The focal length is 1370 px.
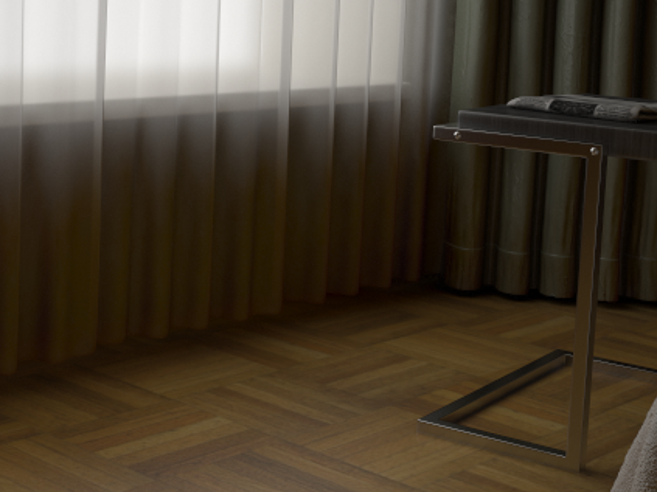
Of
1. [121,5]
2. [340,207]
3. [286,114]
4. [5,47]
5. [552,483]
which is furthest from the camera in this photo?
[340,207]

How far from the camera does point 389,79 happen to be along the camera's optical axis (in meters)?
2.93

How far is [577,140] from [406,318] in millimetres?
974

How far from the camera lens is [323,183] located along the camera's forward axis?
2.81 meters

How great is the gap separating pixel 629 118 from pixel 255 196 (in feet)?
2.85

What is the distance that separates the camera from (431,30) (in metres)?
2.98

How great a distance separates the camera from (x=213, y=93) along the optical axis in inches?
99.5

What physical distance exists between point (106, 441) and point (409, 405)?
534mm

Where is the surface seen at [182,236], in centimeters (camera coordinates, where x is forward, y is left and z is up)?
(259, 28, 2)

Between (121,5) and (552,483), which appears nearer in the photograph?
(552,483)

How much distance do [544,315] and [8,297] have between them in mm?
1247

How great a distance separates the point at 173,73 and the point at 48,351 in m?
0.54

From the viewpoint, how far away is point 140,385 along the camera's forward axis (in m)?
2.39

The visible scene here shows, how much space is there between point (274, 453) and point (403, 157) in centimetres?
112

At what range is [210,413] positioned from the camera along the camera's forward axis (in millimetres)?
2263

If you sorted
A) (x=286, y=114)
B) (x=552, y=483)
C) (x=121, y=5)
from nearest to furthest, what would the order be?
(x=552, y=483)
(x=121, y=5)
(x=286, y=114)

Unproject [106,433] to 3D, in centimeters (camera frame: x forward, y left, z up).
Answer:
(214, 34, -29)

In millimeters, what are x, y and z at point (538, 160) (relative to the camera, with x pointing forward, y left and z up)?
(3120, -476, 195)

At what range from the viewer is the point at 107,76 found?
7.86ft

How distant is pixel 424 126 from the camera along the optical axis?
302 cm

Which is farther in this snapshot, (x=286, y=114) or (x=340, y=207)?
(x=340, y=207)

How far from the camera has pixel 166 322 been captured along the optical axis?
8.36ft

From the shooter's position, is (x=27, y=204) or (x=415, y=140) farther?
(x=415, y=140)
